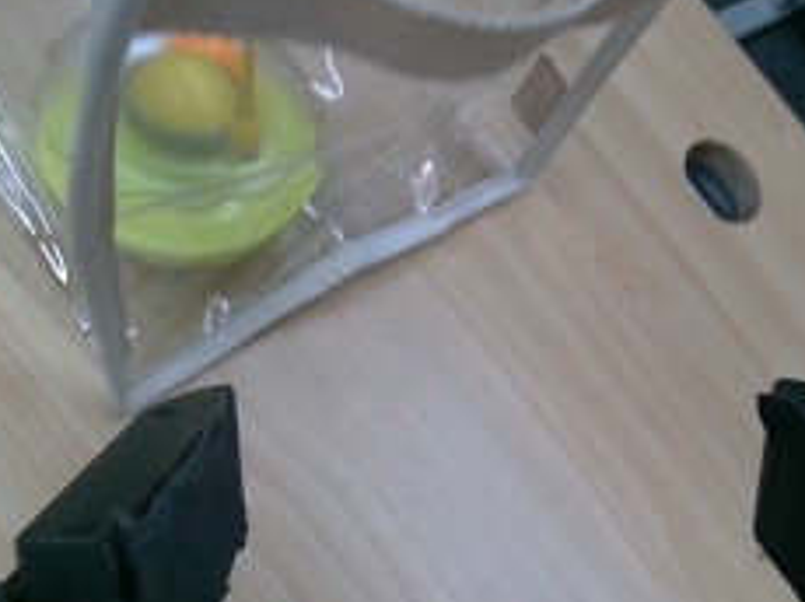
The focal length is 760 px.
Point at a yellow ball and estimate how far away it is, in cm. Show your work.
Location: (180, 85)
Opposite edges: (183, 54), (183, 138)
Apparent size = 138 - 54 = 84 px
Physical size ≈ 2.5 cm
Distance from the camera = focal length * physical size / apparent size = 760 * 2.5 / 84 = 22.6 cm
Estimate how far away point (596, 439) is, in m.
0.316
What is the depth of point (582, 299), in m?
0.337
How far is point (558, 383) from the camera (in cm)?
31.8
